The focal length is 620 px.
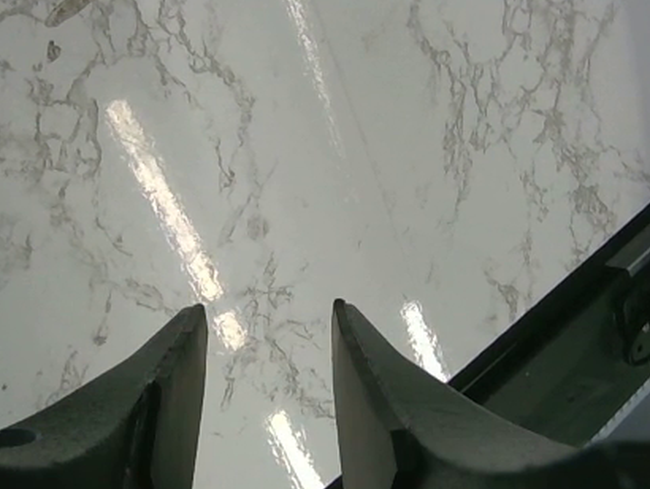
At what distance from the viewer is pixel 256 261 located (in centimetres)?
32.1

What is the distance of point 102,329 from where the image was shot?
280 mm

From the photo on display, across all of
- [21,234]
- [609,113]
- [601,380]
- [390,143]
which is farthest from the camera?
[601,380]

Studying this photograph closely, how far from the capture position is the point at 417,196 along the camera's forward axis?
1.239 feet

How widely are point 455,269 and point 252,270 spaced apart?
5.85 inches

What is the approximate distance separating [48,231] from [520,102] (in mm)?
304

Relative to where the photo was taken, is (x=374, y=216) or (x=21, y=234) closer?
(x=21, y=234)

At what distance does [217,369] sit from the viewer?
1.049ft

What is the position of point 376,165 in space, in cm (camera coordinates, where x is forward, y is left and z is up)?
(35.6, -2.9, 4.4)

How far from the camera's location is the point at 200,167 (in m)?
0.294

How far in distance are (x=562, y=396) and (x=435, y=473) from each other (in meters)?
0.480

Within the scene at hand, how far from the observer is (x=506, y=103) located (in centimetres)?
40.7

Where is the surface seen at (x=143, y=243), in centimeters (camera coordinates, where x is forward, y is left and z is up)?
(28.5, 8.5, 0.0)

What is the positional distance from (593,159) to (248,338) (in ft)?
0.978

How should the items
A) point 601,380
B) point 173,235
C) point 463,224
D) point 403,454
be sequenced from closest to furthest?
1. point 403,454
2. point 173,235
3. point 463,224
4. point 601,380

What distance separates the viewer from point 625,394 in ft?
1.796

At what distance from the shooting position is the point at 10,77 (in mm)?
240

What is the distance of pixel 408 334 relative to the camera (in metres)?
0.394

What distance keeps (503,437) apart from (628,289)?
490 mm

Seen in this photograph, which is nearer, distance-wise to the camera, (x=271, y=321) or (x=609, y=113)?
(x=271, y=321)

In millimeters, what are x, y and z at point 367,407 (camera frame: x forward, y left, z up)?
(93, -6, -24)

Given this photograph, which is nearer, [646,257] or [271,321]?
[271,321]

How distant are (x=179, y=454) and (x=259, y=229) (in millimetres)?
218
